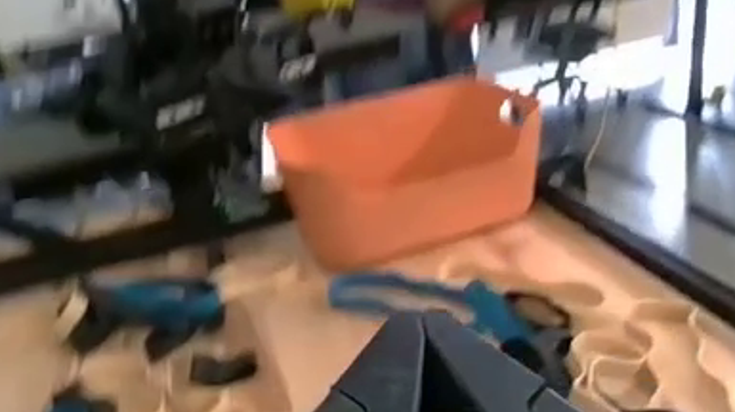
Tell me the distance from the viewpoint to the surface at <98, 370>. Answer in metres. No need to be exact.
About 0.52 metres

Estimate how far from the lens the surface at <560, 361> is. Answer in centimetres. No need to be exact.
About 41 centimetres

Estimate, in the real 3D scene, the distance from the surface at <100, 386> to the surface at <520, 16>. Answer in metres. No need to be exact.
About 2.26 metres

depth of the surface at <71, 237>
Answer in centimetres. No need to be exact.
About 71 centimetres

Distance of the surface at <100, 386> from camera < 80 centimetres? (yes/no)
Yes

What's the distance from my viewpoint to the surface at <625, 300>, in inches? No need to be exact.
About 19 inches

